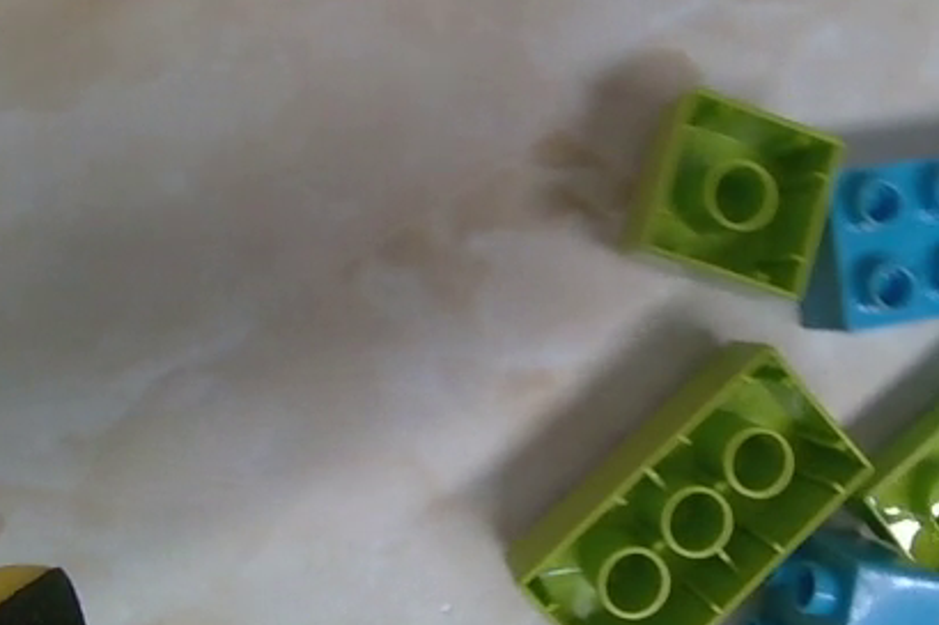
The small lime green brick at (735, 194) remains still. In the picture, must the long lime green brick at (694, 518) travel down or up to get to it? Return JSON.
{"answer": "up"}
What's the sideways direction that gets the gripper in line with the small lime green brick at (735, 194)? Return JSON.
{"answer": "right"}
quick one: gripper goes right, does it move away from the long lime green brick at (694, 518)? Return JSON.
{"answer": false}
